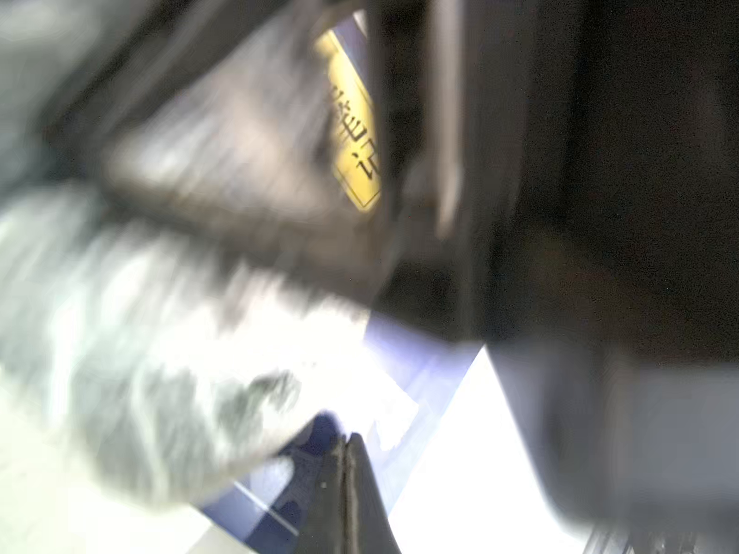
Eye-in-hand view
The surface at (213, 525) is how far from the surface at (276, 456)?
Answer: The distance separating the surface at (276, 456) and the surface at (213, 525) is roughly 2.3cm.
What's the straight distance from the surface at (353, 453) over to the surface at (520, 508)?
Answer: The direct distance between the surface at (353, 453) and the surface at (520, 508) works out to 13.5cm.
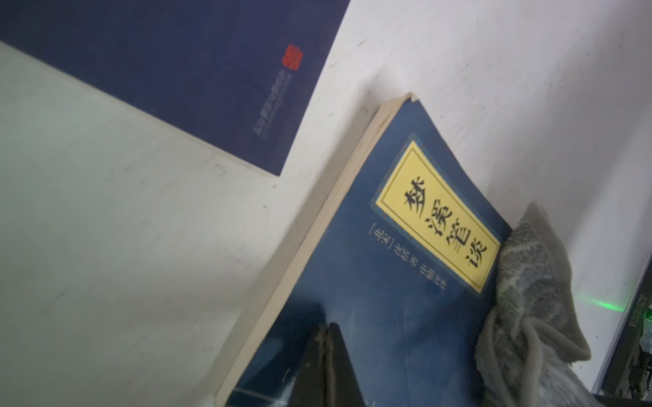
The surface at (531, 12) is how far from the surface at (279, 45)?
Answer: The distance separating the surface at (279, 45) and the surface at (531, 12) is roughly 17.1cm.
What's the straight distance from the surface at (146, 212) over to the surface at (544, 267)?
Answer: The direct distance between the surface at (146, 212) and the surface at (544, 267) works out to 21.5cm.
